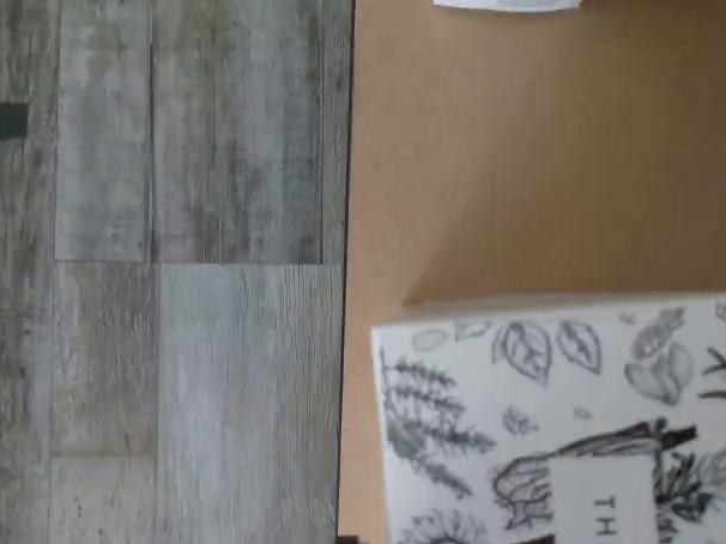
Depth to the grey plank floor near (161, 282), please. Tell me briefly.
About 0.368 m from the camera.
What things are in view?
A white box with black plant drawings, a light brown surface, a grey wood-look floor and part of a white object at the top edge are in view.
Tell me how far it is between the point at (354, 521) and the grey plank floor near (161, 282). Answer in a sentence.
The distance is about 0.158 m.
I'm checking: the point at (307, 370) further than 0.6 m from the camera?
No.
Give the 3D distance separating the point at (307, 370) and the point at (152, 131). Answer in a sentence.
They're about 0.145 m apart.
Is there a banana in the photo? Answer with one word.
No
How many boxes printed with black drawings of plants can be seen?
There is one box printed with black plant drawings.
